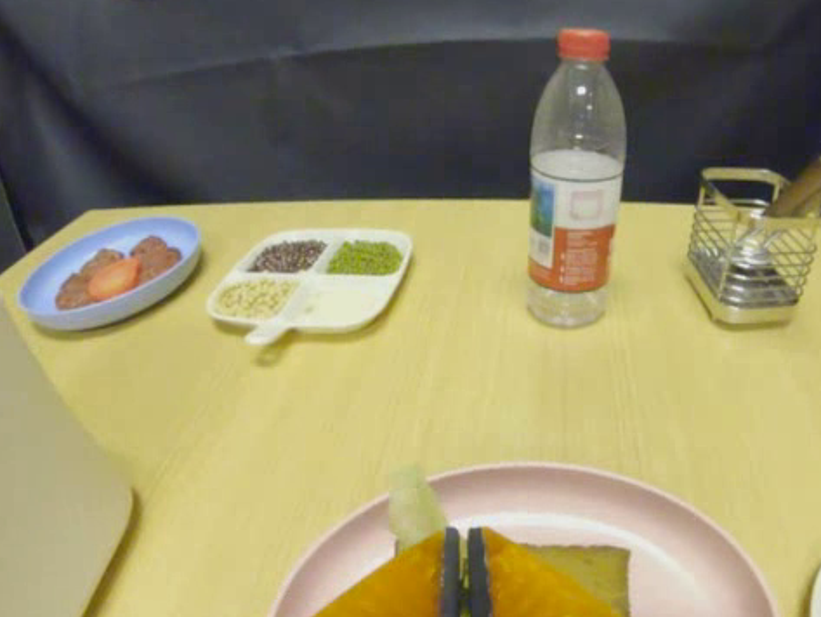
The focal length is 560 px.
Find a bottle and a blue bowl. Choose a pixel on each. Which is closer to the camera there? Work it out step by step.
Bottle: pixel (577, 152), depth: about 35.2 cm
Blue bowl: pixel (160, 225), depth: about 55.6 cm
Depths: 35.2 < 55.6
Answer: bottle
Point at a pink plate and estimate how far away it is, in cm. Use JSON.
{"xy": [700, 595], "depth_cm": 20.8}
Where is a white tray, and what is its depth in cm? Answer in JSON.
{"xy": [344, 299], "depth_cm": 44.7}
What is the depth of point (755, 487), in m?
0.278
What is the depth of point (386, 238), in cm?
54.2
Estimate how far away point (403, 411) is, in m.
0.350
